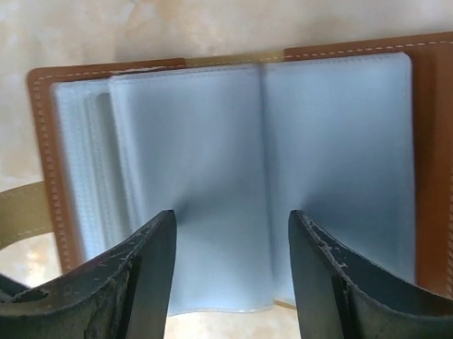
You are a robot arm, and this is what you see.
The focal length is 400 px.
lateral delta fingertips to the brown card holder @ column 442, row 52
The TCP must translate sideways to align with the brown card holder, by 2.6 in to the right.
Depth of the brown card holder from the viewer?
In this image, the depth of the brown card holder is roughly 4.9 in.
